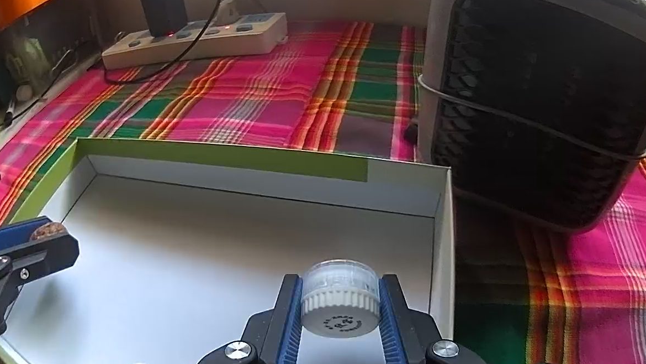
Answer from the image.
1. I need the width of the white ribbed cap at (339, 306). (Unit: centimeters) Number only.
2.5
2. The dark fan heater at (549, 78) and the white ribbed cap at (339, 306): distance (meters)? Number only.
0.116
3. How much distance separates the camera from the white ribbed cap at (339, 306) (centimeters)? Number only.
9.9
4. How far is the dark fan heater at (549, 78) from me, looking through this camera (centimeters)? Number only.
10.9
